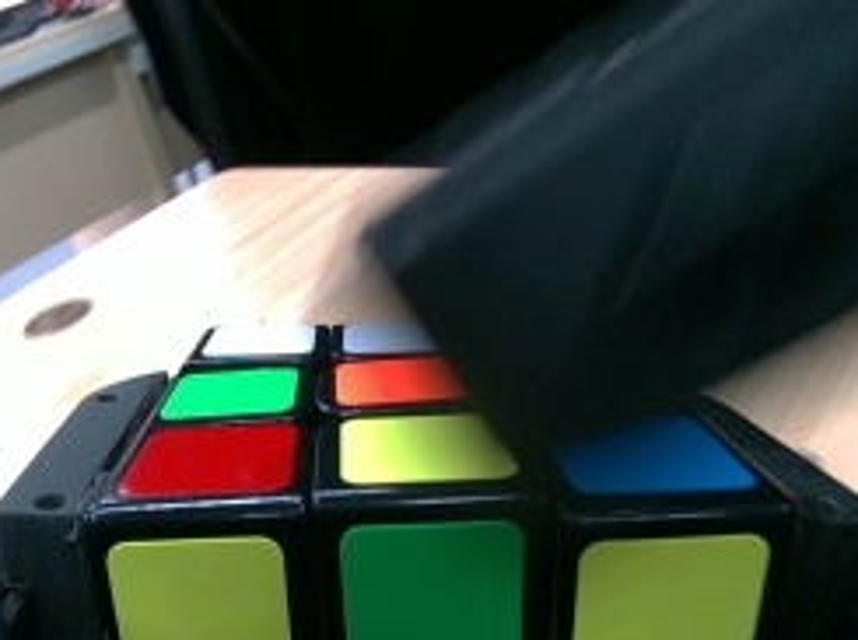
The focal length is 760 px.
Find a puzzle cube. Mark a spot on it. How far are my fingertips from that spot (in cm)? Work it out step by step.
Where the fingertips would meet: pixel (385, 432), depth ≈ 11.2 cm
Puzzle cube: pixel (436, 613), depth ≈ 7.2 cm
Forward = object depth - fingertip depth = 7.2 - 11.2 = -4.0 cm
Right of the fingertips ≈ 0.1 cm
Down from the fingertips ≈ 1.6 cm
Distance = √(forward² + right² + down²) = √((-4.0)² + 0.1² + 1.6²) = 4.3 cm
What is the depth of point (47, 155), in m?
1.68
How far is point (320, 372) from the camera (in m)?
0.10
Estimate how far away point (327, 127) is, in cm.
147.1
